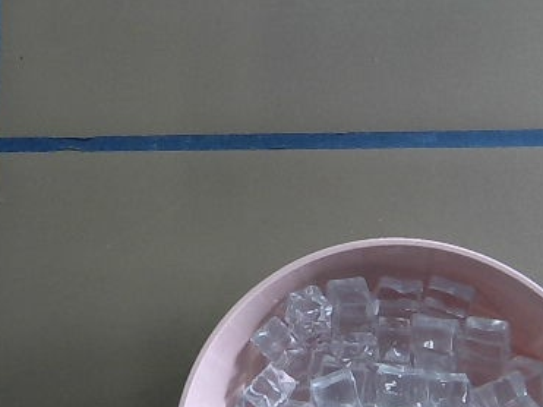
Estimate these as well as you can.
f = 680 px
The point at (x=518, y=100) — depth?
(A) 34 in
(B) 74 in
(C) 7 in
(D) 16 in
D
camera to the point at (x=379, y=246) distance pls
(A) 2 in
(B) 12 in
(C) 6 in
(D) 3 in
B
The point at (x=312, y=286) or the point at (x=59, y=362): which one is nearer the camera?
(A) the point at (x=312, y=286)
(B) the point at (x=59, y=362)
A
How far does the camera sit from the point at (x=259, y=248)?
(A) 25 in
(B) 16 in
B
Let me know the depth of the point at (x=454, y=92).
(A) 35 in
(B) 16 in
B
